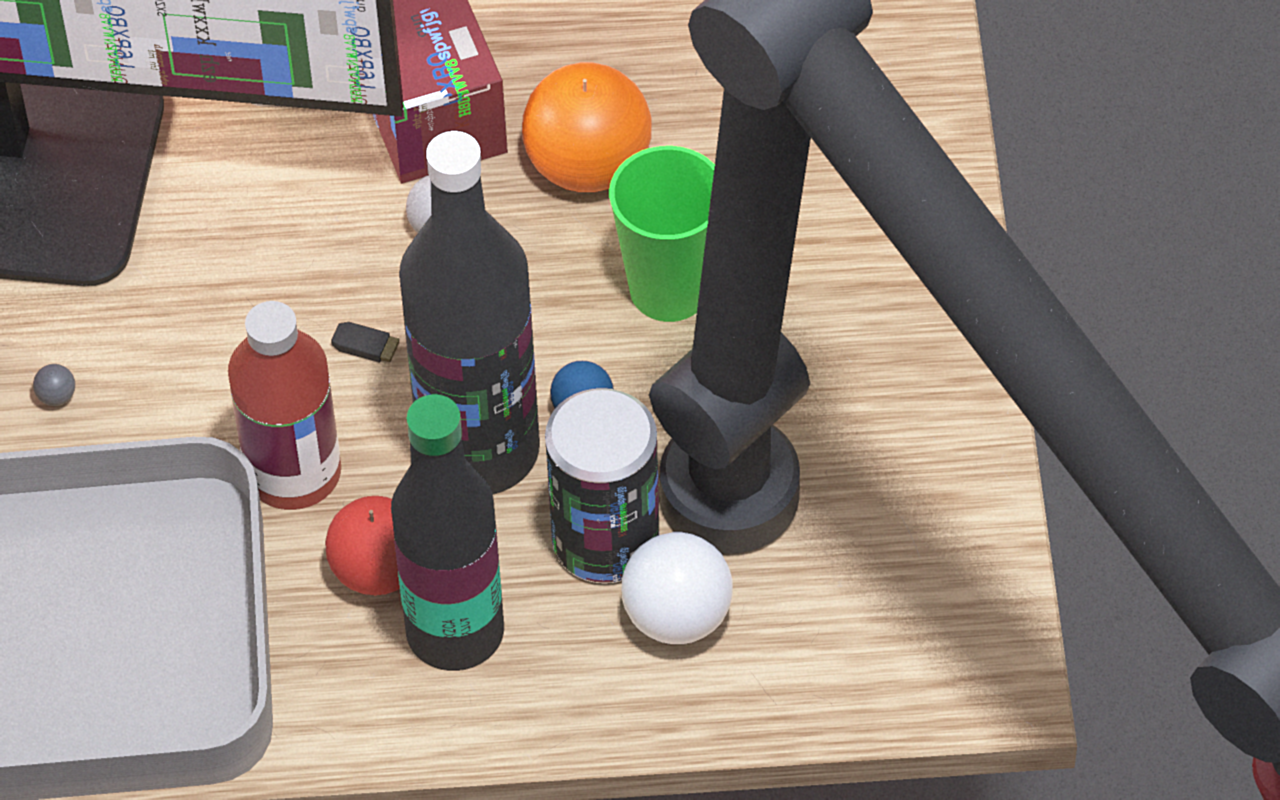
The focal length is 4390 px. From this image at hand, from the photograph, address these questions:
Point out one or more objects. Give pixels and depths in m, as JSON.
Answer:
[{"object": "bottle", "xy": [472, 318], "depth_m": 2.552}]

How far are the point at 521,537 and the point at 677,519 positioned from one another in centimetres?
9.8

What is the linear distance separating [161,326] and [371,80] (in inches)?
8.45

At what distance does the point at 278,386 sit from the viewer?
260.5 centimetres

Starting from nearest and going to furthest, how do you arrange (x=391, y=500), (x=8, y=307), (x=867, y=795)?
1. (x=391, y=500)
2. (x=8, y=307)
3. (x=867, y=795)

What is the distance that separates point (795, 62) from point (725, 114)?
0.100 metres

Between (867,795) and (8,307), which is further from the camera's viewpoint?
(867,795)

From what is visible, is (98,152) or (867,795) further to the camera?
(867,795)

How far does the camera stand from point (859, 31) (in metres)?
2.283

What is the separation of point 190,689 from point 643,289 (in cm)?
38.3

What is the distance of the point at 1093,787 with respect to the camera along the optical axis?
3656 mm

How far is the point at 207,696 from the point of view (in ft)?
8.624

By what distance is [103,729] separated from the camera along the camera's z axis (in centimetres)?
261.7

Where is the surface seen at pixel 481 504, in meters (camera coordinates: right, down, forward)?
(-0.091, 0.060, 2.524)

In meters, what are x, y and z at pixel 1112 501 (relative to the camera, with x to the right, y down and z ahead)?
(0.243, 0.052, 2.259)

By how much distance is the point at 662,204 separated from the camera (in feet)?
9.063

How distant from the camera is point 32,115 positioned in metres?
2.867

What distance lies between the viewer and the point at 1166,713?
3.694 m
